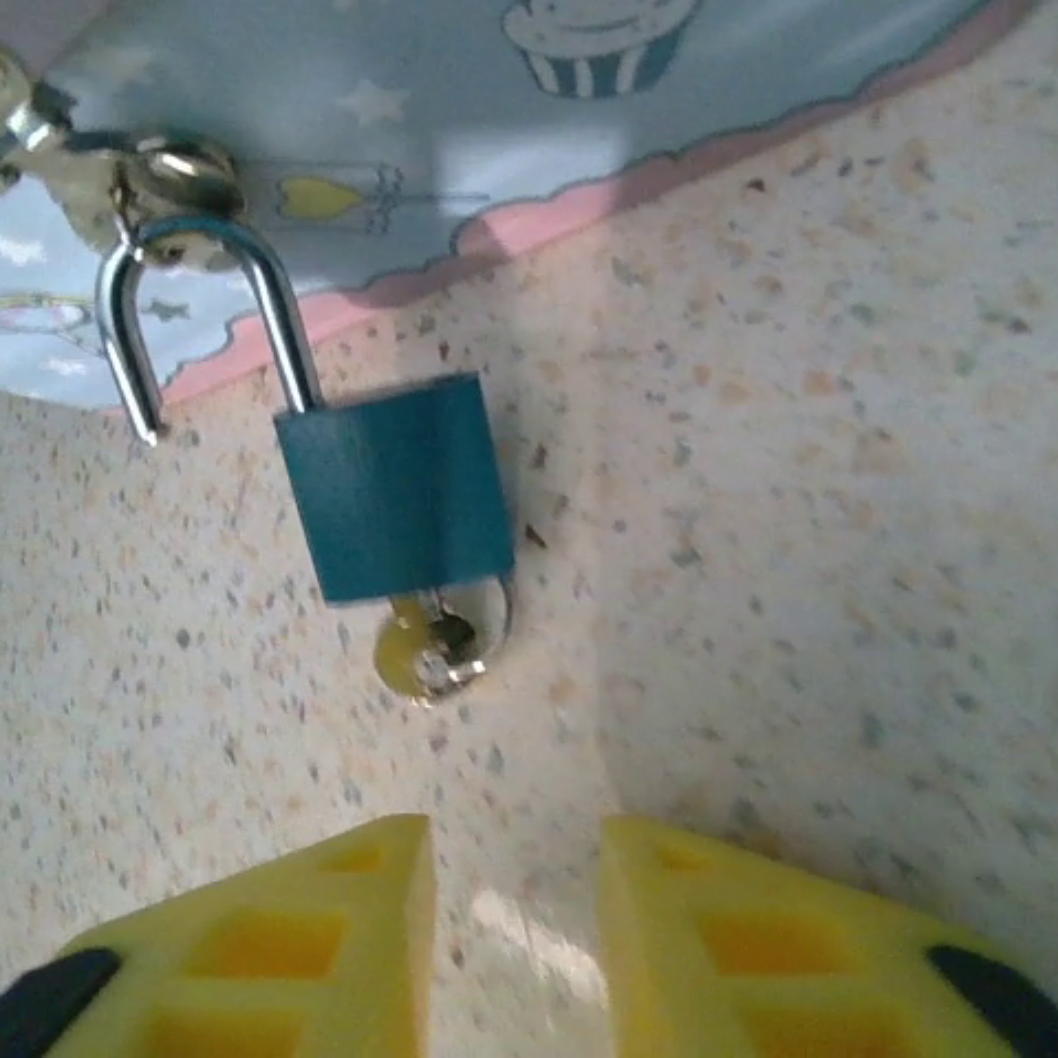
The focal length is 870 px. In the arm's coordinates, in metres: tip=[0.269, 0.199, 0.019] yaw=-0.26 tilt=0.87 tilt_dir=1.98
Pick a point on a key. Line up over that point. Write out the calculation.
Key: pixel (435, 644)
Spot straight below the gripper: (571, 844)
Error right in the picture ≈ -0.016 m
Error up in the picture ≈ 0.024 m
Picture right, in the arm's axes = (cos(yaw), sin(yaw)) = (cos(-0.26), sin(-0.26)) = (0.966, -0.257)
Picture up, in the arm's axes = (-sin(yaw), cos(yaw)) = (0.257, 0.966)
Move = error right × picture right + error up × picture up = -0.016 × (0.966, -0.257) + 0.024 × (0.257, 0.966) = (-0.009, 0.027) m
New position = tip + move = (0.269, 0.199) + (-0.009, 0.027) = (0.260, 0.226) m
Distance to move = √((-0.009)² + 0.027²) = 0.028 m
Lined up already (within 0.02 m)? 0.028 ≥ 0.02, so no
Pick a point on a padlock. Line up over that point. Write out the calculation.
Padlock: pixel (395, 486)
Spot straight below the gripper: (571, 844)
Error right in the picture ≈ -0.009 m
Error up in the picture ≈ 0.040 m
Picture right, in the arm's axes = (cos(yaw), sin(yaw)) = (cos(-0.26), sin(-0.26)) = (0.966, -0.257)
Picture up, in the arm's axes = (-sin(yaw), cos(yaw)) = (0.257, 0.966)
Move = error right × picture right + error up × picture up = -0.009 × (0.966, -0.257) + 0.040 × (0.257, 0.966) = (0.002, 0.041) m
New position = tip + move = (0.269, 0.199) + (0.002, 0.041) = (0.271, 0.240) m
Distance to move = √(0.002² + 0.041²) = 0.041 m
Lined up already (within 0.02 m)? 0.041 ≥ 0.02, so no
